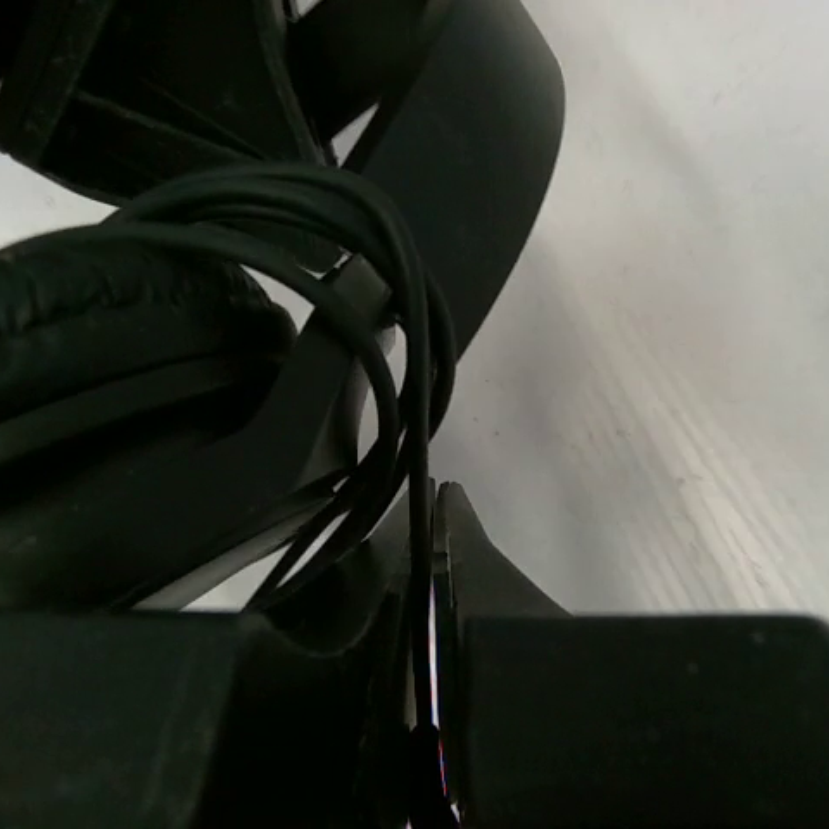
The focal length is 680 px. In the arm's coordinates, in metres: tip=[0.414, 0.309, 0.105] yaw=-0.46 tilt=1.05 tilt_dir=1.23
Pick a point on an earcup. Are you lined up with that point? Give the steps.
Earcup: pixel (12, 332)
Spot straight below the gripper: (436, 500)
Error right in the image: about -0.027 m
Error up in the image: about 0.014 m
Image right, in the arm's axes = (cos(yaw), sin(yaw)) = (cos(-0.46), sin(-0.46)) = (0.896, -0.444)
Image up, in the arm's axes = (-sin(yaw), cos(yaw)) = (0.444, 0.896)
Move = error right * image right + error up * image up = -0.027 * (0.896, -0.444) + 0.014 * (0.444, 0.896) = (-0.018, 0.025) m
New position = tip + move = (0.414, 0.309) + (-0.018, 0.025) = (0.396, 0.334) m
Length of the move = sqrt((-0.018)^2 + 0.025^2) = 0.031 m
Lined up (within 0.02 m)? 0.031 >= 0.02, so no
